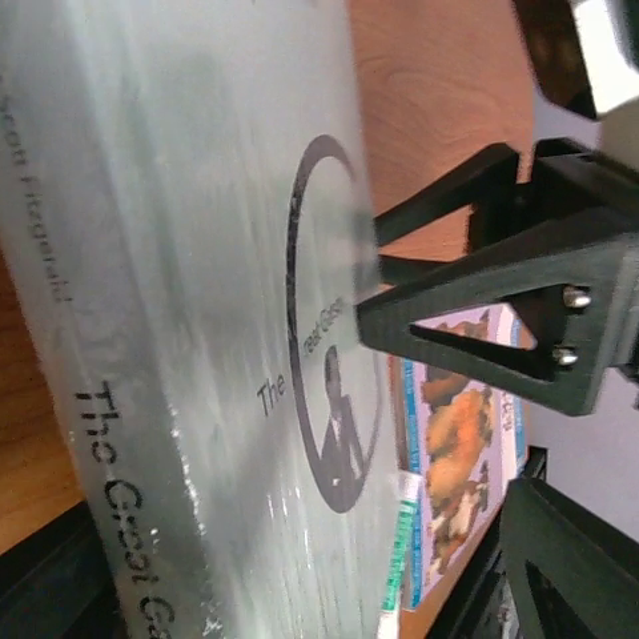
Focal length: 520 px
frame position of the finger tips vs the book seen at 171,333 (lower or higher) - lower
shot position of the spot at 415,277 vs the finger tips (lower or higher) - higher
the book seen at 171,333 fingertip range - 1.9 inches
